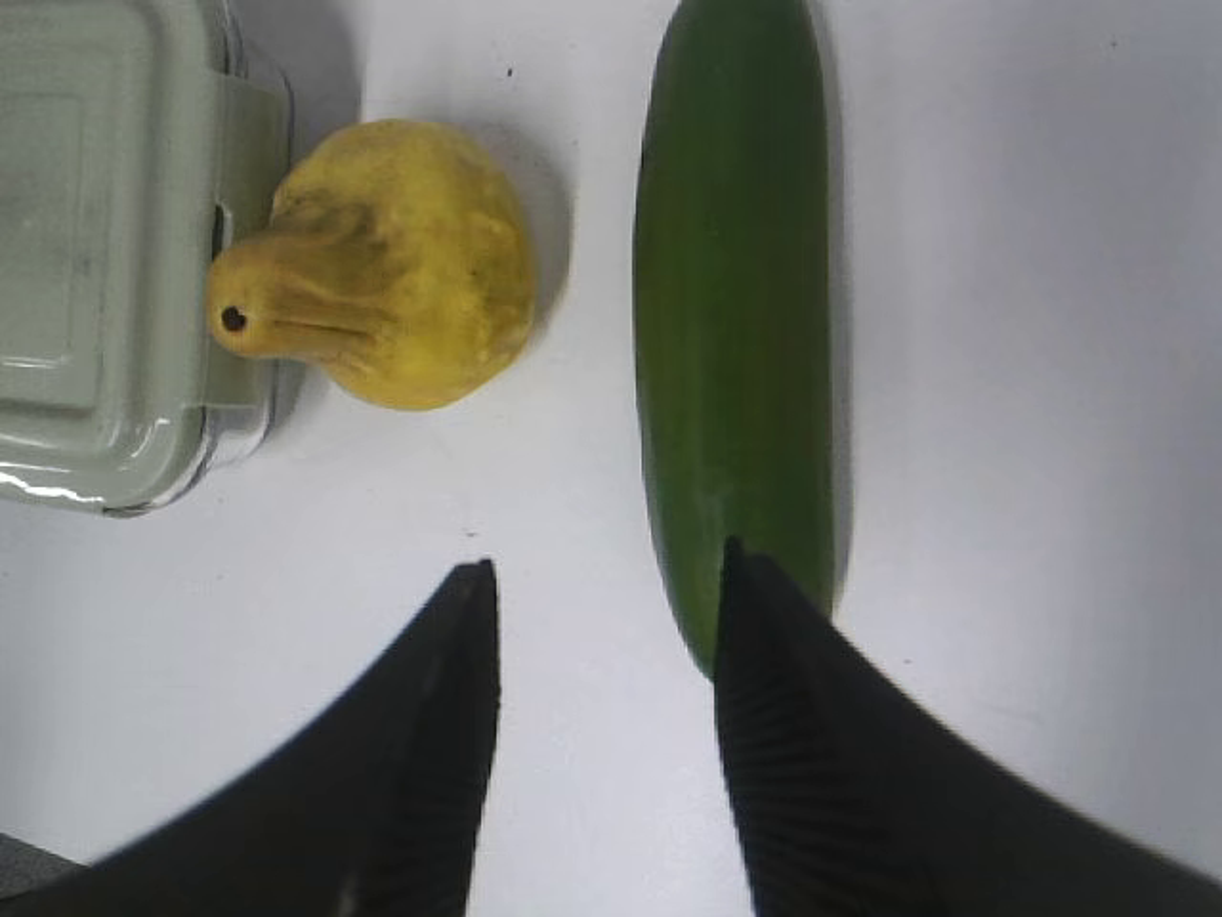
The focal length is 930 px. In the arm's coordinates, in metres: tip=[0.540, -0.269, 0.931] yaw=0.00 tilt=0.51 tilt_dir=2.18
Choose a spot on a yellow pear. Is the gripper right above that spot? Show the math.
Yellow pear: pixel (388, 276)
Where the gripper would land: (729, 529)
Gap right in the picture ≈ -0.074 m
Gap up in the picture ≈ 0.059 m
Picture right, in the arm's axes = (cos(yaw), sin(yaw)) = (cos(0.00), sin(0.00)) = (1.000, 0.000)
Picture up, in the arm's axes = (-sin(yaw), cos(yaw)) = (0.000, 1.000)
Move = gap right × picture right + gap up × picture up = -0.074 × (1.000, 0.000) + 0.059 × (0.000, 1.000) = (-0.074, 0.059) m
New position = tip + move = (0.540, -0.269) + (-0.074, 0.059) = (0.466, -0.210) m
Length of the move = √((-0.074)² + 0.059²) = 0.095 m
Lined up (within 0.02 m)? 0.095 ≥ 0.02, so no
